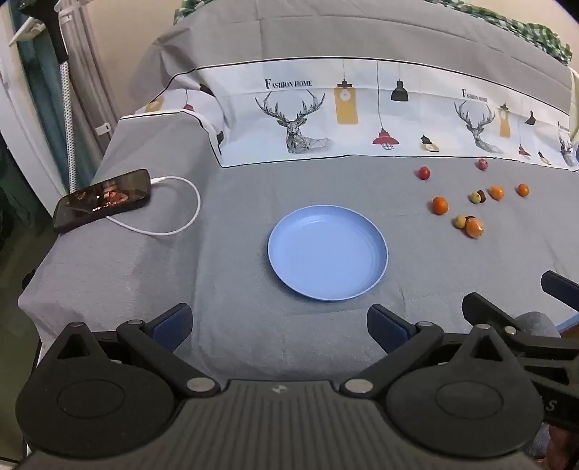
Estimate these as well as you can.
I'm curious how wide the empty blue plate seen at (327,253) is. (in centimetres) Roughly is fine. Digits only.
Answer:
20
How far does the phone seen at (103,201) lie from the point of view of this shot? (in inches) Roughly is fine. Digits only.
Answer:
12
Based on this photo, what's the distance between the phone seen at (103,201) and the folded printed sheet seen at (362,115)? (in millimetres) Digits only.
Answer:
655
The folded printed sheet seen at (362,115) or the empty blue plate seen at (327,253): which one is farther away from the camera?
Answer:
folded printed sheet
